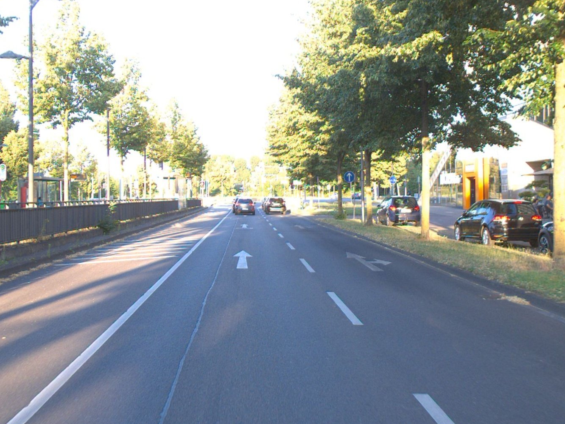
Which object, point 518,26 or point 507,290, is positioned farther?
point 518,26

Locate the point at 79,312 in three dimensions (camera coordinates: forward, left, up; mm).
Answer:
(9518, 2850, -1333)

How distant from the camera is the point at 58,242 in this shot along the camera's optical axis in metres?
18.8

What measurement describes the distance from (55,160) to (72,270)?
4787 centimetres

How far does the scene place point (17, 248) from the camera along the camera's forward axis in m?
15.7

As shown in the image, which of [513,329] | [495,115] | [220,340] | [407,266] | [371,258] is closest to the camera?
[220,340]

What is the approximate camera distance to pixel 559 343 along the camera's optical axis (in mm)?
7971

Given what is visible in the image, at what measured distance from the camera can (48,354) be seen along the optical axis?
6.87 metres

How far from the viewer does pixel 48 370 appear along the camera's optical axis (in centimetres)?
632

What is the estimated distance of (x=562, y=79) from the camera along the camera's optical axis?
13162mm

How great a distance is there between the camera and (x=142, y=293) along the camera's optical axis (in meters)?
11.4

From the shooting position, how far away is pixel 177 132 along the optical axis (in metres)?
51.2

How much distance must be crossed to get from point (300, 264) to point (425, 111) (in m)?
8.66

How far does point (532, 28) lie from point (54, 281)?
10.1 meters

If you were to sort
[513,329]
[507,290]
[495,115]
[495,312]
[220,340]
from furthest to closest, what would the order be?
[495,115] > [507,290] > [495,312] > [513,329] > [220,340]

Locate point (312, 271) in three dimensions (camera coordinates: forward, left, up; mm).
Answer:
(15063, -653, -1251)

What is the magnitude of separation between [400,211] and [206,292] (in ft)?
85.1

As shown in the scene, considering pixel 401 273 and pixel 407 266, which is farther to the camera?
pixel 407 266

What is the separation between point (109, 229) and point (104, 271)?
409 inches

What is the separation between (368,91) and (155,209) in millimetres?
23096

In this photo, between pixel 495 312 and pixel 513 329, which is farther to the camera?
pixel 495 312

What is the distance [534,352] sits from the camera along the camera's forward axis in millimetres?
7369

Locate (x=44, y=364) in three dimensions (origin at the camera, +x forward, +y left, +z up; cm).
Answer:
(647, 227, -138)
